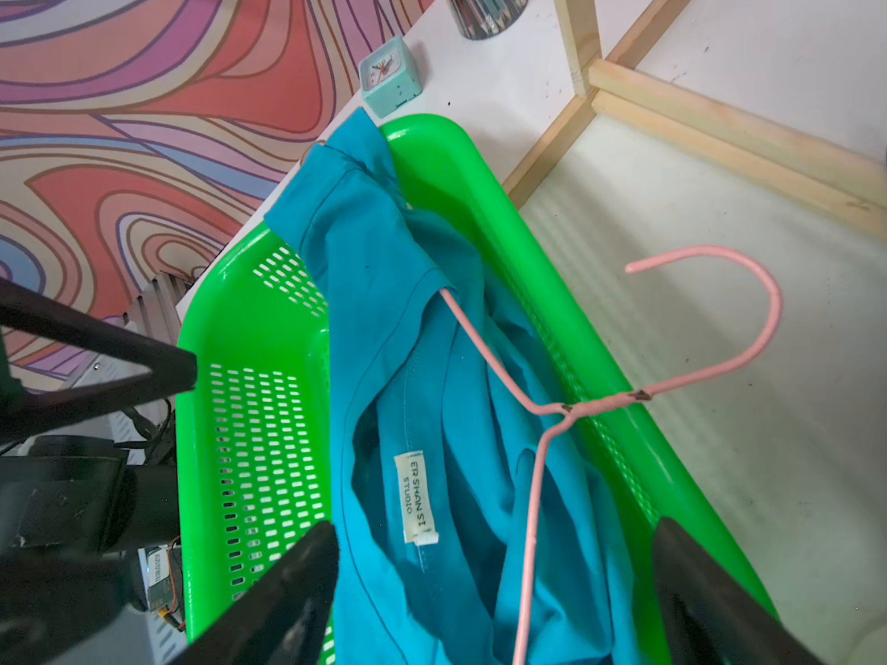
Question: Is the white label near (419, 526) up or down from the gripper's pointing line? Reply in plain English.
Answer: In the gripper's own frame, the vertical direction toward the white label near (419, 526) is down.

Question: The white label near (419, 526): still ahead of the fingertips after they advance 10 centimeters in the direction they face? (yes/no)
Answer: no

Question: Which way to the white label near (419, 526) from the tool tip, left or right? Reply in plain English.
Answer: Horizontally, the white label near (419, 526) is offset from the gripper to the left.

